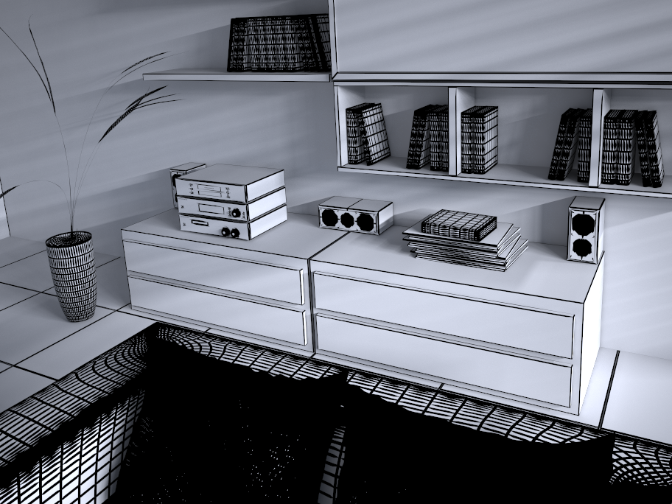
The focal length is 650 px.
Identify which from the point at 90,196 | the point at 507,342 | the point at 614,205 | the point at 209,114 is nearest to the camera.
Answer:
the point at 507,342

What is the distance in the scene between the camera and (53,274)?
329 centimetres

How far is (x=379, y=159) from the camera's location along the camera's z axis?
2.97 meters

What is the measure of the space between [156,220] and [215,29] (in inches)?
42.0

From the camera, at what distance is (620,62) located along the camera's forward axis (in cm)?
220

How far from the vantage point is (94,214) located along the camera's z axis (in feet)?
14.1

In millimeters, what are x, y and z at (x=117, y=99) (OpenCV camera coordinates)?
(-1320, -915, 3855)

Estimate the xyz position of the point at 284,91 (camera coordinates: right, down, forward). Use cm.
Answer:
(-27, -82, 326)

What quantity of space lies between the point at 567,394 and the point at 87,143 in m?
3.18

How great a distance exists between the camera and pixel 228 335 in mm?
3202

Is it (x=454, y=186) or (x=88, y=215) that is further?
(x=88, y=215)

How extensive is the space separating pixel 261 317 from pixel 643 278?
5.48 feet

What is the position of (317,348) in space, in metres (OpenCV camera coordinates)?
(-0.08, 0.42, 2.95)

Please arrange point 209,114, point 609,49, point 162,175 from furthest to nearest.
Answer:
point 162,175 → point 209,114 → point 609,49

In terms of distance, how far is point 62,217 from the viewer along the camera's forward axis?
446 centimetres

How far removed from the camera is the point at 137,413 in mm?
1814

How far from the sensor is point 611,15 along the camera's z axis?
7.10 feet

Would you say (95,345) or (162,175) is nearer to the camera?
(95,345)

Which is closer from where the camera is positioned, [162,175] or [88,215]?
[162,175]

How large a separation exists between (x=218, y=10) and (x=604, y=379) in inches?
99.5

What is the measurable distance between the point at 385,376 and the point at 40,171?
9.67 ft

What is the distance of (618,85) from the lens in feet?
7.37

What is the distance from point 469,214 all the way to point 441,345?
58cm
